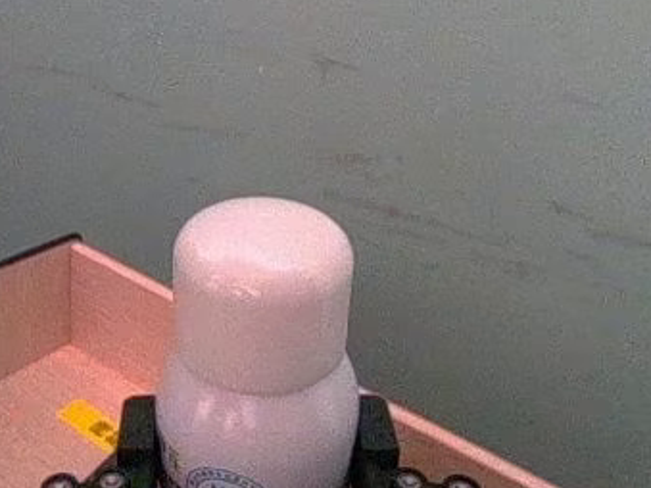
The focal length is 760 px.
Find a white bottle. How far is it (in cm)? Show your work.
Location: (256, 396)
Endpoints: (158, 395), (355, 389)
Span in pixels = sqrt((355 - 158)^2 + (395 - 389)^2) = 197 px
Real span ≈ 3.8 cm
Depth = focal length * real span / span in pixels = 760 * 3.8 / 197 = 14.7 cm
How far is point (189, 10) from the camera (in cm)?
36.5
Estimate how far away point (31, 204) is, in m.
0.486
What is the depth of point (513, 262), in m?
0.305
